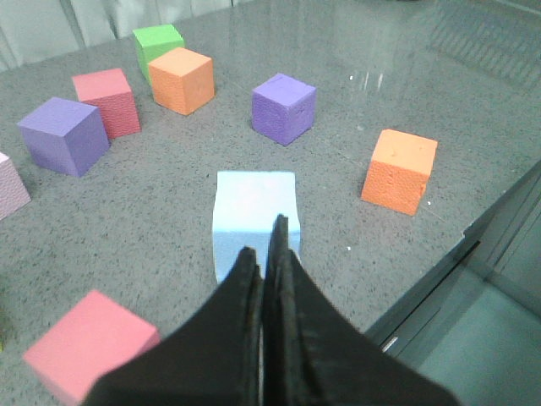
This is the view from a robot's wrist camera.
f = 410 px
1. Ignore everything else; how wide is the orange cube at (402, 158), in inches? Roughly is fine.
Close to 2 inches.
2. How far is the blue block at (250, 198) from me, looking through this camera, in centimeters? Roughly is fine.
About 30 centimeters.
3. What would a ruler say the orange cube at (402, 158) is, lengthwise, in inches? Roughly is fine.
3 inches, roughly.
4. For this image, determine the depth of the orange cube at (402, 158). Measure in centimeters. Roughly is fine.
About 43 centimeters from the camera.
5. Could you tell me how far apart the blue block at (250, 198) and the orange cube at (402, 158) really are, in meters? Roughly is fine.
My estimate is 0.20 meters.
